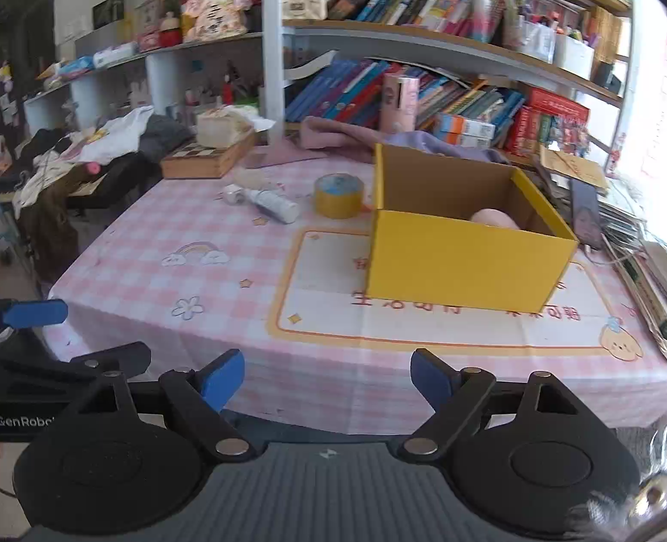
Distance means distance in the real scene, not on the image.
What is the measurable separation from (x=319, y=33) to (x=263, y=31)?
18.3cm

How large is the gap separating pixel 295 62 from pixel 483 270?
89.0 cm

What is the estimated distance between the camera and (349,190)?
517 millimetres

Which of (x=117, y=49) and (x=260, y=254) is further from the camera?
(x=117, y=49)

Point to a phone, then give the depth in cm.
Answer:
(588, 213), 50.6 cm

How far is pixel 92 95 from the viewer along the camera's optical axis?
2.764 feet

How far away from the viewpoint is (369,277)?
14.25 inches

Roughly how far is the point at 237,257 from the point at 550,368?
1.415 feet

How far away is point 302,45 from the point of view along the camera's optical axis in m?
0.84

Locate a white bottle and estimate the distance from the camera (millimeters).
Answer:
(272,203), 493 millimeters

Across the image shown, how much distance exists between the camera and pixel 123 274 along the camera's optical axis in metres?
0.40

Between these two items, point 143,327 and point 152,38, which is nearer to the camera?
point 143,327

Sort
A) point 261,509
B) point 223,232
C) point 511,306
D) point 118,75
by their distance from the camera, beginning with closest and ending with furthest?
point 261,509, point 511,306, point 223,232, point 118,75

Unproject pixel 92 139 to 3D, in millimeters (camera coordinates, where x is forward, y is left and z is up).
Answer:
(660, 677, 376)

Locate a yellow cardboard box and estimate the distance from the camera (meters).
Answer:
[461,258], 0.327 meters

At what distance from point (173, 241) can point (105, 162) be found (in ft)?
1.54

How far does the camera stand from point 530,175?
28.56 inches

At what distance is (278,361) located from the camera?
0.33m

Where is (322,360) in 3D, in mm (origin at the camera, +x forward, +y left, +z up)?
(317, 11, -90)

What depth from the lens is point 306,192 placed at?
22.97 inches

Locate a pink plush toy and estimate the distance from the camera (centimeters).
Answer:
(494, 218), 40.2 centimeters
